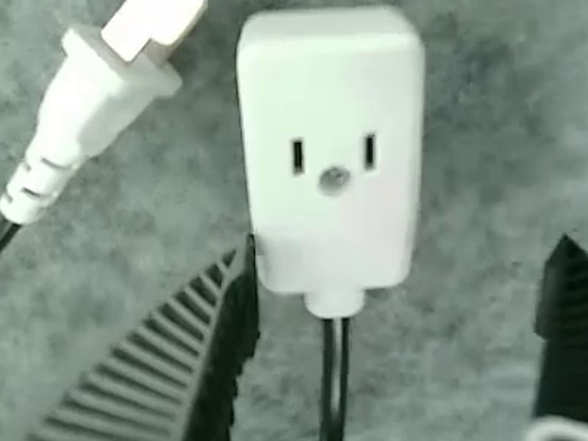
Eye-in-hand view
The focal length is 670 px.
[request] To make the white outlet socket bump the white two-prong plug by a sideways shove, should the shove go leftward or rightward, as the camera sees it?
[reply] Leftward.
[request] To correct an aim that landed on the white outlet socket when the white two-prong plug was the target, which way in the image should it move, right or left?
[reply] Left.
